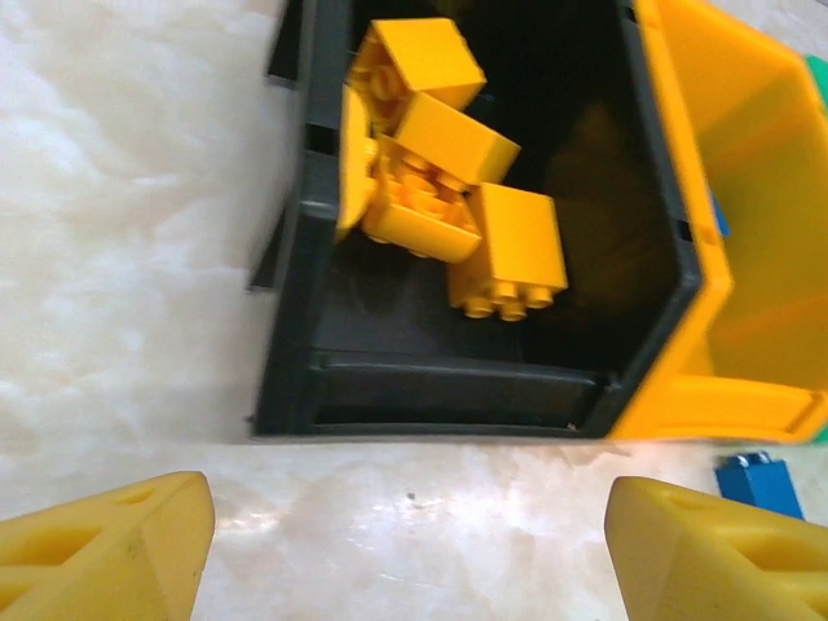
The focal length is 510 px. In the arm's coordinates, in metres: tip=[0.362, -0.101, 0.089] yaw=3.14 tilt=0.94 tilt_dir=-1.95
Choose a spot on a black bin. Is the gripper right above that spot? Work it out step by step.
Black bin: at (371, 355)
Going straight down, the gripper lands at: (298, 511)
Error right in the image ≈ 0.004 m
Error up in the image ≈ 0.037 m
Image right, in the arm's axes = (cos(yaw), sin(yaw)) = (cos(3.14), sin(3.14)) = (-1.000, 0.002)
Image up, in the arm's axes = (-sin(yaw), cos(yaw)) = (-0.002, -1.000)
Move = error right × image right + error up × image up = 0.004 × (-1.000, 0.002) + 0.037 × (-0.002, -1.000) = (-0.004, -0.037) m
Goal = tip + move = (0.362, -0.101) + (-0.004, -0.037) = (0.358, -0.138) m
Distance to move = √((-0.004)² + (-0.037)²) = 0.037 m
Lined up (within 0.02 m)? 0.037 ≥ 0.02, so no
